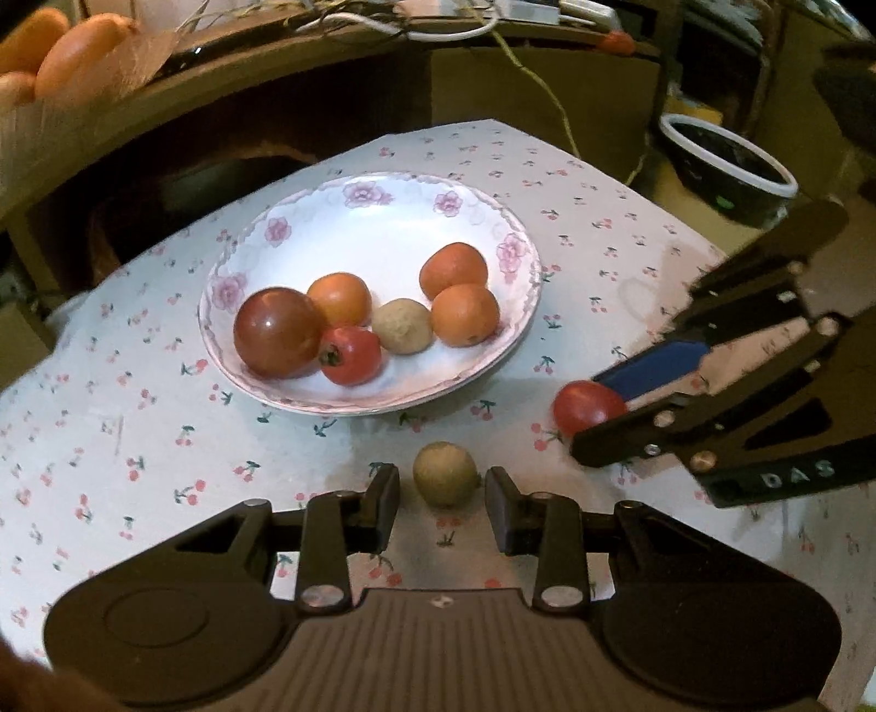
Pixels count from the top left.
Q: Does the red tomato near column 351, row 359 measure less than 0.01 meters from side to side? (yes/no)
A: no
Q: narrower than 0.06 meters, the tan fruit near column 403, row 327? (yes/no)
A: yes
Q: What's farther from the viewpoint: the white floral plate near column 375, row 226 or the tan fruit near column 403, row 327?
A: white floral plate
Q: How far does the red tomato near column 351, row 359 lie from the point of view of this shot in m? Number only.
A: 0.173
